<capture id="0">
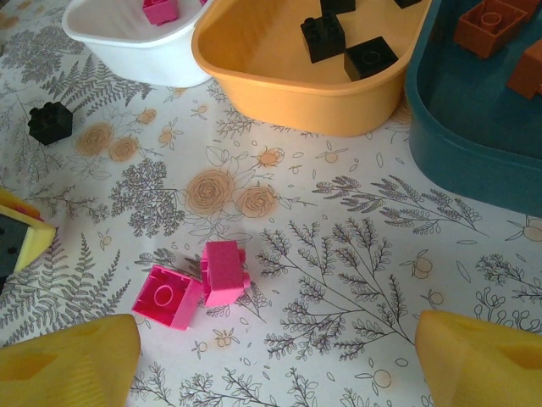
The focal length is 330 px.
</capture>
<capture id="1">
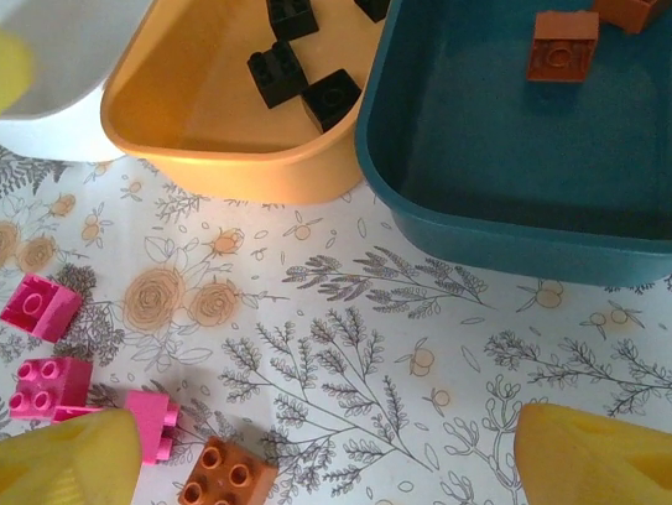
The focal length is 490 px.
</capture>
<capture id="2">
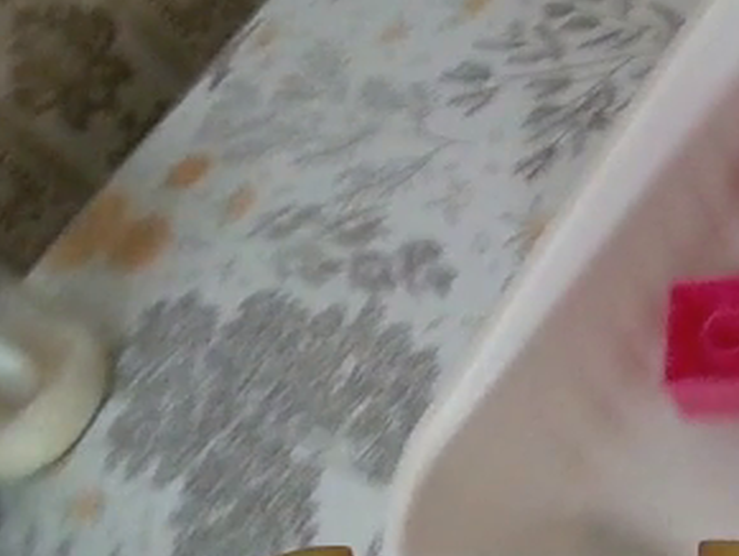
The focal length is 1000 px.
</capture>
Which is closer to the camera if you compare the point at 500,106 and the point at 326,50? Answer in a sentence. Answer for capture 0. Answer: Of the point at 500,106 and the point at 326,50, the one in front from the camera's view is the point at 500,106.
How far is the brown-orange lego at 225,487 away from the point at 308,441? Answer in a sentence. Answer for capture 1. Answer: The point at 308,441 lies at a distance from the brown-orange lego at 225,487 of about 4.3 centimeters.
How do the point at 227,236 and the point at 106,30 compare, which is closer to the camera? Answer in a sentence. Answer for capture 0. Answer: Between the point at 106,30 and the point at 227,236, the nearer to the camera turns out to be the point at 227,236.
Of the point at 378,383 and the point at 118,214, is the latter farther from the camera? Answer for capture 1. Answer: yes
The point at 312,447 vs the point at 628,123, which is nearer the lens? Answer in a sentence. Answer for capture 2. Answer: Of the two, the point at 312,447 and the point at 628,123, the one nearest the camera is the point at 628,123.
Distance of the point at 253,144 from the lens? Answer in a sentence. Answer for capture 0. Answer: The point at 253,144 has a depth from the camera of 27.2 centimeters.
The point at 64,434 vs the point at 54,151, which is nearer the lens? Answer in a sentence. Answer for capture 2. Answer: The point at 64,434 and the point at 54,151 differ in depth, and the closer of them is the point at 64,434.
